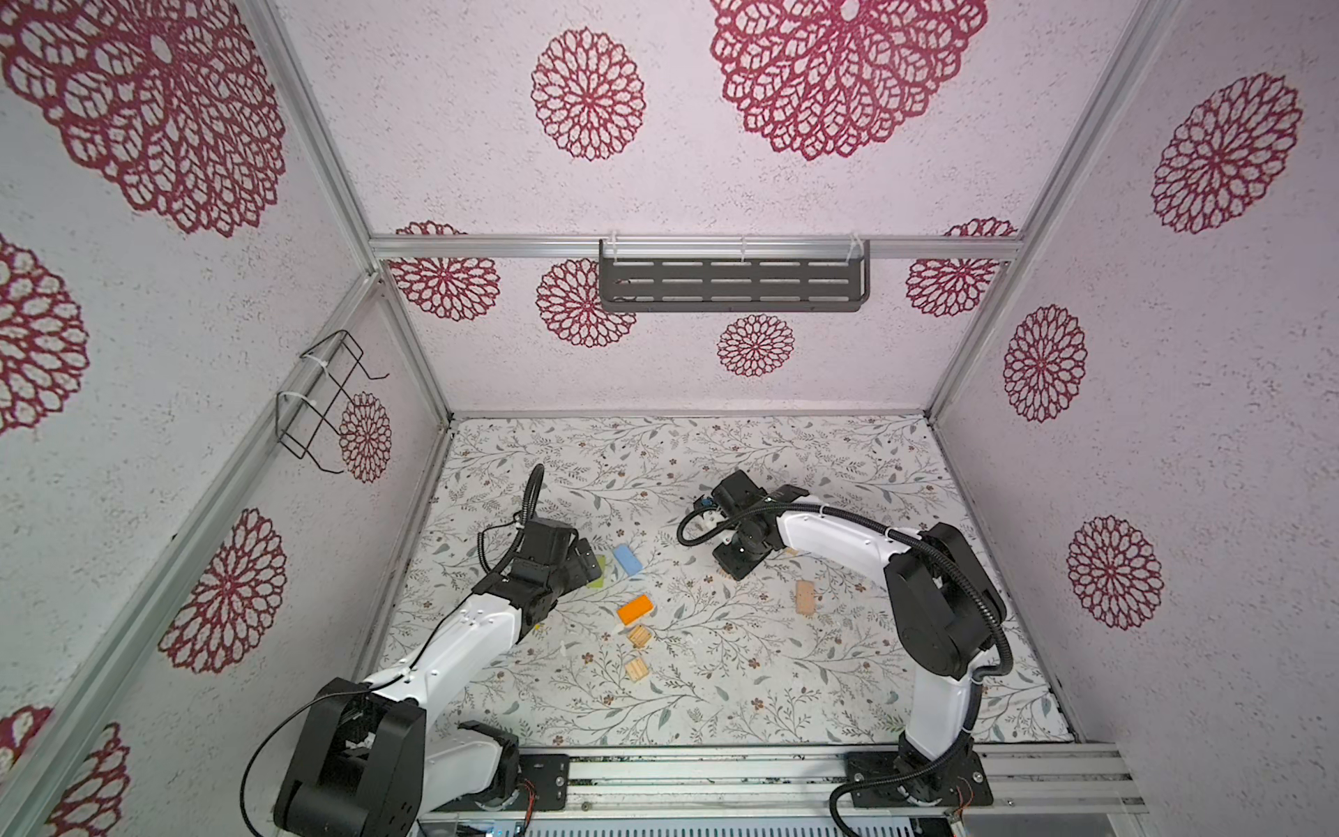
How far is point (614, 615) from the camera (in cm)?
92.0
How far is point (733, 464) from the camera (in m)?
1.147
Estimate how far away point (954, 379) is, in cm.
118.2
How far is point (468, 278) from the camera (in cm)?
101.0
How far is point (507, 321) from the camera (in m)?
1.084
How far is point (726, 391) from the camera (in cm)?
124.8
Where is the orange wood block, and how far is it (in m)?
(629, 612), 0.922 m
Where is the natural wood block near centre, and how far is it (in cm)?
(639, 636), 88.4 cm
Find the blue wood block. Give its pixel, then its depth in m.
(630, 561), 0.983 m
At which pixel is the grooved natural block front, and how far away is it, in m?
(637, 669), 0.851 m
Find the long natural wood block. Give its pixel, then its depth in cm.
(805, 589), 94.8 cm
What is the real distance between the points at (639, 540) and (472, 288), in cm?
59.7
